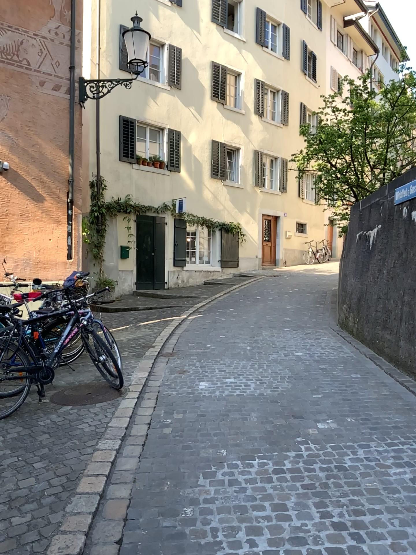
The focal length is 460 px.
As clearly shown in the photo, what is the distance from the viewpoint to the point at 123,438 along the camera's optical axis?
3475 millimetres

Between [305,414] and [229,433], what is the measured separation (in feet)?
2.54

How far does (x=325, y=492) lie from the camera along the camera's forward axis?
2.68 meters

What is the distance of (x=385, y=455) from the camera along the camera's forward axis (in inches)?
124

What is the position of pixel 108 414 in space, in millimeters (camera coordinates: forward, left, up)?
(3930, 854, -1174)

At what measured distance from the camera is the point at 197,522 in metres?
2.40

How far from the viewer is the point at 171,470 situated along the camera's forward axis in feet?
9.74

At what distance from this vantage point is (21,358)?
4227 mm

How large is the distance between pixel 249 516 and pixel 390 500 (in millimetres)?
813

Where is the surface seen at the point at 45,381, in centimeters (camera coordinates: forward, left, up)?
(438, 155, -100)

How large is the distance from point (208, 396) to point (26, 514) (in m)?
2.17

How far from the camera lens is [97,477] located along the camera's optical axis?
2844mm

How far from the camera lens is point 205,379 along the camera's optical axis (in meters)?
4.94

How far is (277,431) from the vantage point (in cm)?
358

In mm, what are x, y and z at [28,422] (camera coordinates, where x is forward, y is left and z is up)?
(3838, 1500, -1218)
